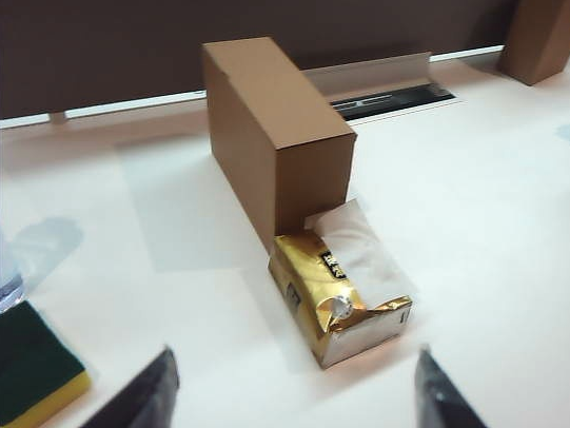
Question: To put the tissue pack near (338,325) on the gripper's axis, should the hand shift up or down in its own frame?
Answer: down

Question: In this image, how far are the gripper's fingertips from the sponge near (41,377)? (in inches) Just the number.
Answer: 16.3

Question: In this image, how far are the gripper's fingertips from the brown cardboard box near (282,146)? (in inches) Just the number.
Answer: 14.7

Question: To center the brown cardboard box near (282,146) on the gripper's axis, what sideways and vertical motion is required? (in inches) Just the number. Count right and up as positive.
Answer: -2.0, -4.6

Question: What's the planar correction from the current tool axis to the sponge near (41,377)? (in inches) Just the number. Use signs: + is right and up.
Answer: -9.7, -10.4

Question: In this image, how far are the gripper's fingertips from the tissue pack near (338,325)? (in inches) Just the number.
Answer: 14.5

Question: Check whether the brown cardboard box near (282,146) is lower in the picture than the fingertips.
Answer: no

